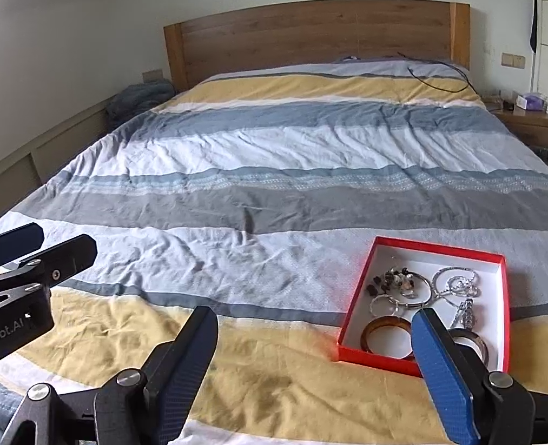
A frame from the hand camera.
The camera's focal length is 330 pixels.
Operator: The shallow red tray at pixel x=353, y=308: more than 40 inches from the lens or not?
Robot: No
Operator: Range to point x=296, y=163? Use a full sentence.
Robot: The distance from the camera to point x=296, y=163 is 33.2 inches.
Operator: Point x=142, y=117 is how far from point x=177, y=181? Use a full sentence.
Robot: As the crow flies, point x=177, y=181 to point x=142, y=117 is 34.0 inches.
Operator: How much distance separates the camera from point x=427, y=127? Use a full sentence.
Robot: Measured from the camera, point x=427, y=127 is 39.9 inches away.
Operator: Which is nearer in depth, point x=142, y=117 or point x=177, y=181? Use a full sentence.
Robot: In this photo, of point x=142, y=117 and point x=177, y=181, the one closer to the camera is point x=177, y=181.
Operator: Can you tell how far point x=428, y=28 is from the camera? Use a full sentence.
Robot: Measured from the camera, point x=428, y=28 is 58.7 inches away.
